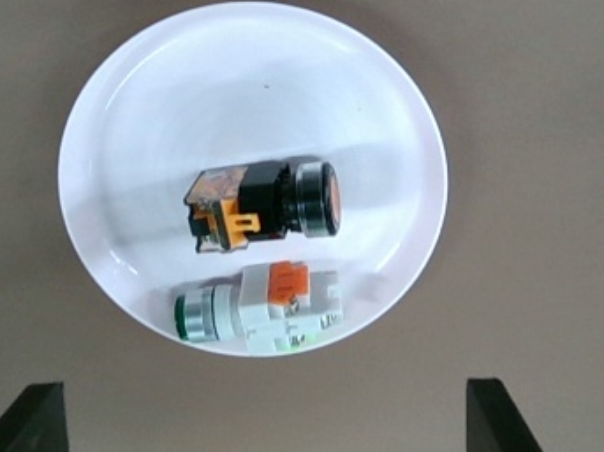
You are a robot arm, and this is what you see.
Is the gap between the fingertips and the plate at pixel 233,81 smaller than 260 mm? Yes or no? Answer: Yes
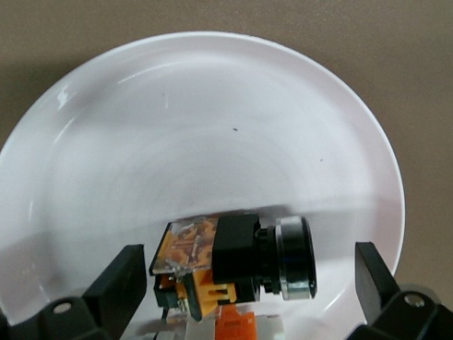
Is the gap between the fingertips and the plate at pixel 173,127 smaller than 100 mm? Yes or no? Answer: Yes
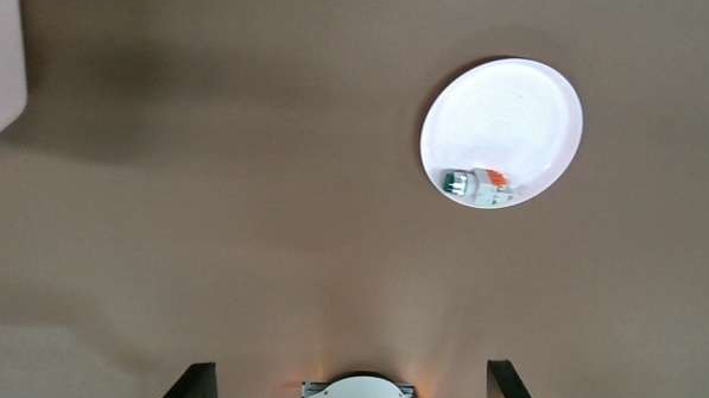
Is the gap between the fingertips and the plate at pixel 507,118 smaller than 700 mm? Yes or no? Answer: Yes
